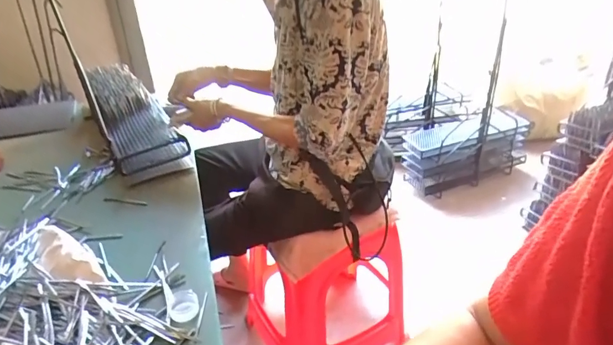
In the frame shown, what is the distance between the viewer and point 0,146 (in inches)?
45.87

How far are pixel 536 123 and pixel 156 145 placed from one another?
2.266 meters

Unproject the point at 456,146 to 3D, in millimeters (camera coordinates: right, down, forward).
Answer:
(700, -123, 1985)

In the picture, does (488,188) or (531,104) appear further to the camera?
(531,104)

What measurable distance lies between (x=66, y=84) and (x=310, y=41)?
1510mm

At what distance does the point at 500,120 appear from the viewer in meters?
2.308

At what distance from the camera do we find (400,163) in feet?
6.735

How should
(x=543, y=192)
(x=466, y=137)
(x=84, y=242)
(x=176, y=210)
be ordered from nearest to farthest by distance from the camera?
(x=84, y=242) < (x=176, y=210) < (x=543, y=192) < (x=466, y=137)

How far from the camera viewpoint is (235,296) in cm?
147.1

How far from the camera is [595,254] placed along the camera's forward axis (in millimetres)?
232

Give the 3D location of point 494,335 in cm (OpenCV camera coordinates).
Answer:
(15.4, 13.4, 34.9)

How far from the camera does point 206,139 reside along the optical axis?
1301mm

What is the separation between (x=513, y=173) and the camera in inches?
85.55

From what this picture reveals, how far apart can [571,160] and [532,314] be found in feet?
4.752

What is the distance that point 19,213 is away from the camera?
846 mm

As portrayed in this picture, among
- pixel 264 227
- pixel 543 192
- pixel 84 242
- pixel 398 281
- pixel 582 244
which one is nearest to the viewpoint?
pixel 582 244

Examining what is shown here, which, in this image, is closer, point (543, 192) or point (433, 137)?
point (543, 192)

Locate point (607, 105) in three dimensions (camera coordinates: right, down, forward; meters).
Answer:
(1.082, -0.239, 1.523)

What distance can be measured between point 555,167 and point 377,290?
0.804m

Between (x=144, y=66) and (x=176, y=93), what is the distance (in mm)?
1403

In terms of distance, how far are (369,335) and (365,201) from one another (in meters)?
0.393

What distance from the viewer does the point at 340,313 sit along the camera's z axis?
52.96 inches

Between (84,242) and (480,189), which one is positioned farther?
(480,189)
